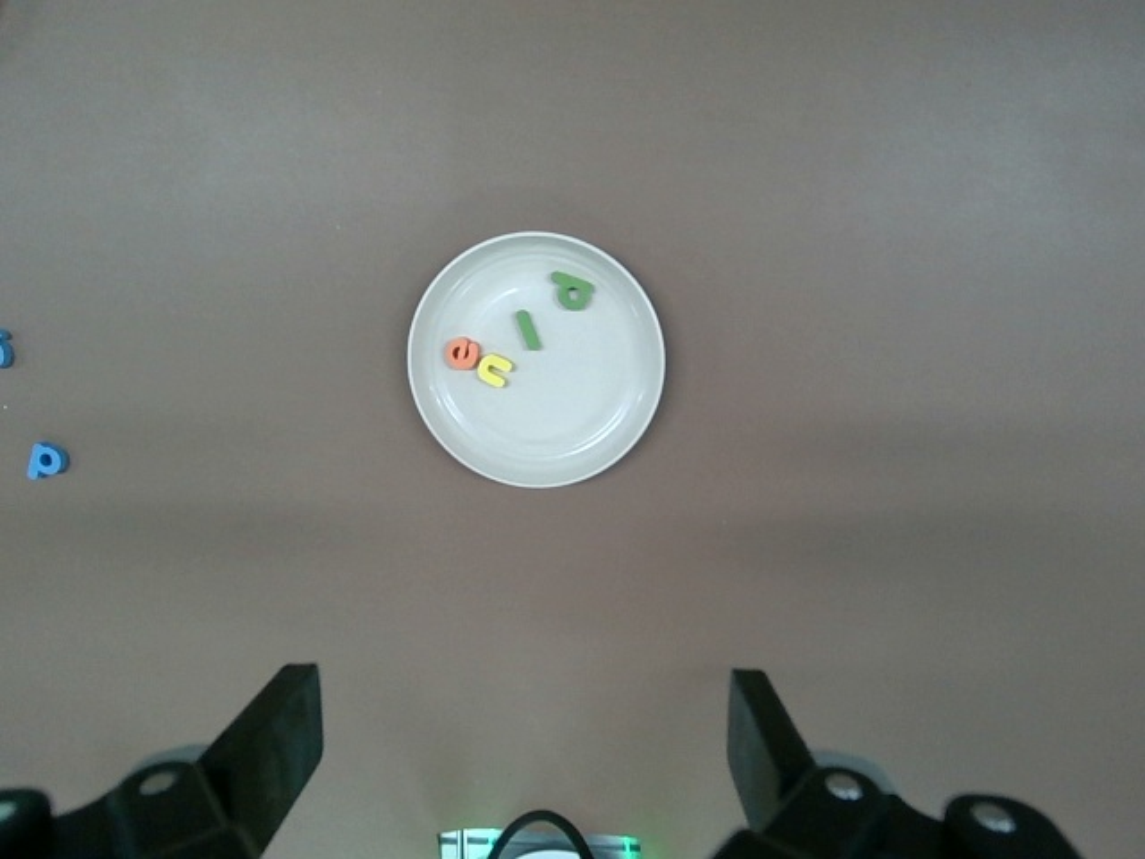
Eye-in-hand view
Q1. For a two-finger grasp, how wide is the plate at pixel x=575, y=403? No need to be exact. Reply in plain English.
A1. Around 197 millimeters across.

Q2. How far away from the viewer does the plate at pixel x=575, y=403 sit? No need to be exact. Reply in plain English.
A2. 561 millimeters, roughly.

